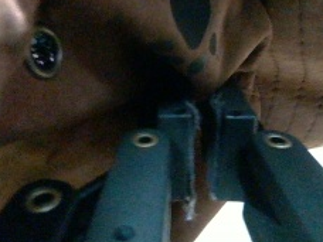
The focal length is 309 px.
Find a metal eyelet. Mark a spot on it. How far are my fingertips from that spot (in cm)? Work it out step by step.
Where the fingertips would meet: at (186, 96), depth ≈ 11.2 cm
Metal eyelet: at (45, 53), depth ≈ 6.9 cm
Forward = object depth − fingertip depth = 6.9 − 11.2 = -4.3 cm
Right of the fingertips ≈ -3.5 cm
Down from the fingertips ≈ -1.2 cm
Distance = √(forward² + right² + down²) = √((-4.3)² + (-3.5)² + (-1.2)²) = 5.7 cm
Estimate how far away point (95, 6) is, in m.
0.07
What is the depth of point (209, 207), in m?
0.10
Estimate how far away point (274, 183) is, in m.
0.06
